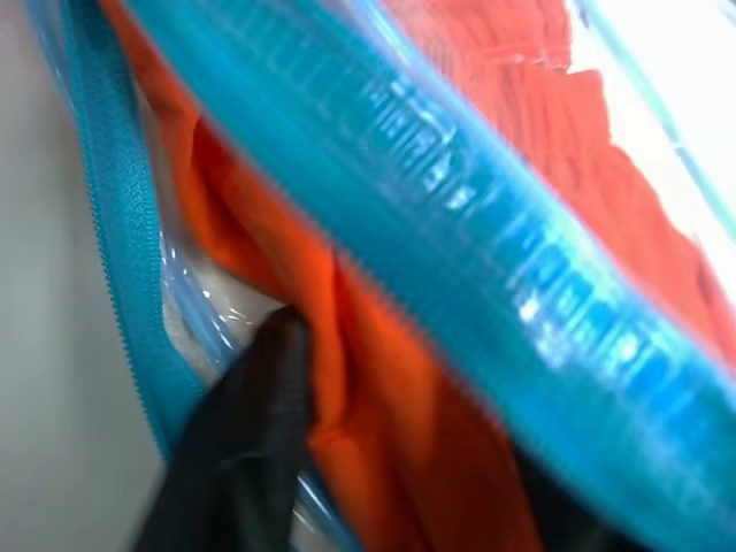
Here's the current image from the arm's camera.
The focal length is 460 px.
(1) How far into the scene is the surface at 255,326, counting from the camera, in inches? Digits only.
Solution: 3.3
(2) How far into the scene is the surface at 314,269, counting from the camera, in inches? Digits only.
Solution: 3.4
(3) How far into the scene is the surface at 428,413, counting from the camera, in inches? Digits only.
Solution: 3.1
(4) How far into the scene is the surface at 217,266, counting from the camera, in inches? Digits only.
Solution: 3.5
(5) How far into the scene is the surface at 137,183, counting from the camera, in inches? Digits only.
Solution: 3.4
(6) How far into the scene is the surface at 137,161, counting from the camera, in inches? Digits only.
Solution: 3.4
